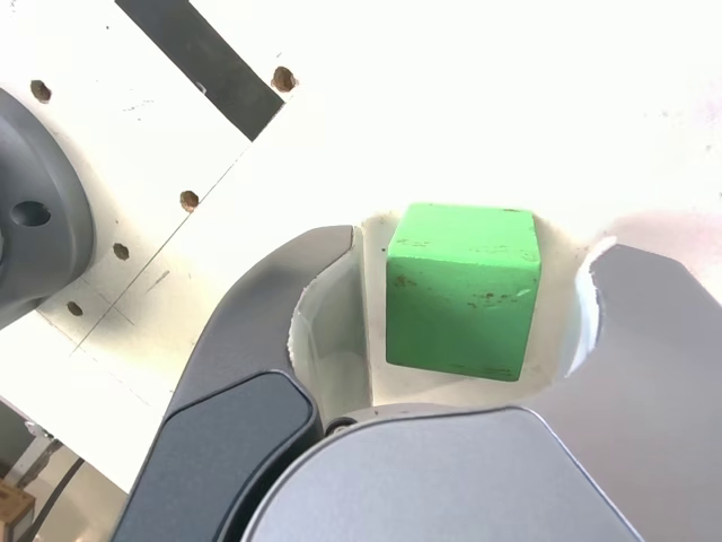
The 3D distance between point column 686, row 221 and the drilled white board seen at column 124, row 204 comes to 21 centimeters.
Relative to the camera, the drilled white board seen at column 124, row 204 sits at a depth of 19 centimeters.
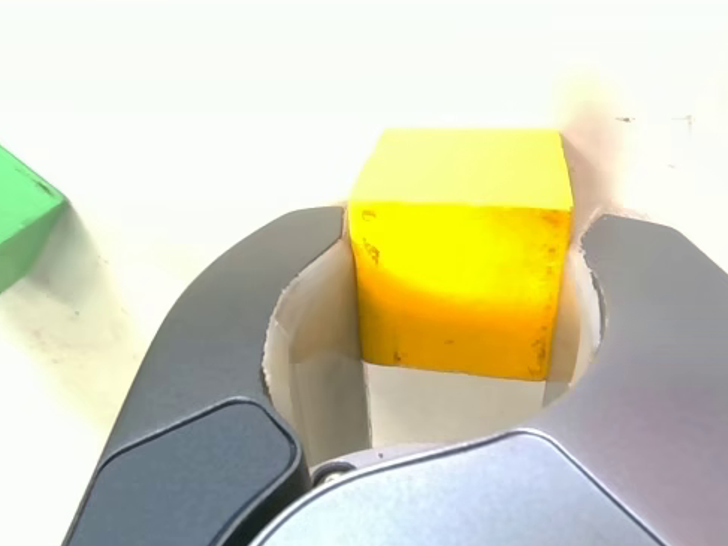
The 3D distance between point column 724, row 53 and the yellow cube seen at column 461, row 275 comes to 7 centimeters.
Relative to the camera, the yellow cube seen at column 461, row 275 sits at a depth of 11 centimeters.
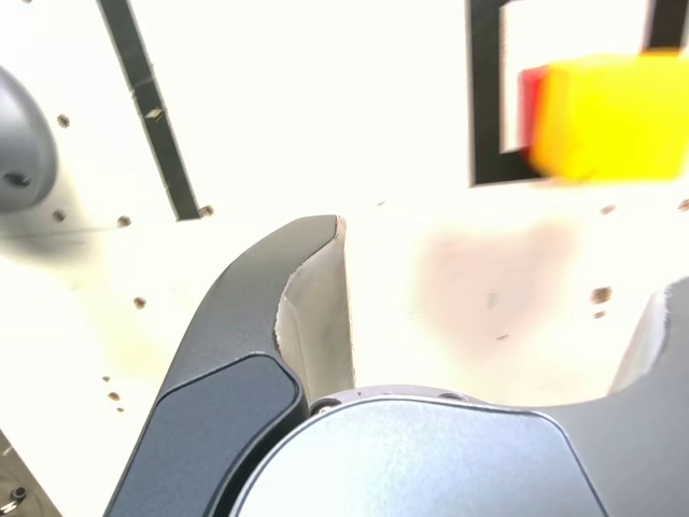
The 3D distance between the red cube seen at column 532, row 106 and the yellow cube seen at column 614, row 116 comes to 7 centimeters.
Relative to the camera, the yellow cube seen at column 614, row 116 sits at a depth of 14 centimeters.
